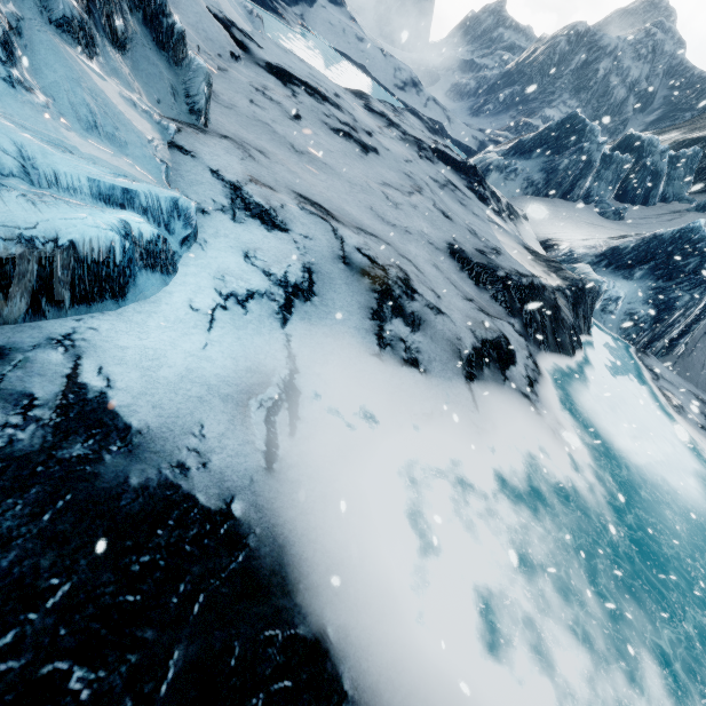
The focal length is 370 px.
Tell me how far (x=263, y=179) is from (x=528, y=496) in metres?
7.04

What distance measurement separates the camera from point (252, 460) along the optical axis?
132 inches

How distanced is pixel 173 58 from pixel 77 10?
2.06 metres

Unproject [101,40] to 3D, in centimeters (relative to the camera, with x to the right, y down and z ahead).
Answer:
(-360, -446, 515)

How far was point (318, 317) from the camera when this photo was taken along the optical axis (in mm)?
5342

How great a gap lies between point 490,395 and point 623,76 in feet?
269

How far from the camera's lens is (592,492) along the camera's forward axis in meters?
6.93

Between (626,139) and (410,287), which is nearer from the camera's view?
(410,287)

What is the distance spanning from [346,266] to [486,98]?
75580 millimetres

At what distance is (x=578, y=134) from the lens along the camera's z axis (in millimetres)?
28610

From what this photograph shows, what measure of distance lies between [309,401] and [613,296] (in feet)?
65.9

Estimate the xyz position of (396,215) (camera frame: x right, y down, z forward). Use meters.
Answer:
(1.20, -3.80, 10.10)

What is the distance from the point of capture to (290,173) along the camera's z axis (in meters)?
7.94

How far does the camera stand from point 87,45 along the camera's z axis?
483 centimetres

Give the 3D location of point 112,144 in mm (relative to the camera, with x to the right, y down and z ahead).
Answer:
(-3031, -2627, 4563)

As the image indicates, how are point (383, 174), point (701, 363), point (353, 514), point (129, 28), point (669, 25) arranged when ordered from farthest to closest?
point (669, 25) > point (701, 363) > point (383, 174) > point (129, 28) > point (353, 514)

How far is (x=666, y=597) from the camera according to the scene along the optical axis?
20.5 ft

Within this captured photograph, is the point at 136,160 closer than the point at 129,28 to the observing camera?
Yes

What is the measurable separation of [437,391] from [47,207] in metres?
5.18

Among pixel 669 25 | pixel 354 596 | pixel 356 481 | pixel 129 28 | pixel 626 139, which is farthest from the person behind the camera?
pixel 669 25

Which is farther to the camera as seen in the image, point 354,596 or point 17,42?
point 17,42

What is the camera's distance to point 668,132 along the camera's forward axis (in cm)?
3629

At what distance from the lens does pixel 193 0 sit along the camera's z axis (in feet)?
34.9
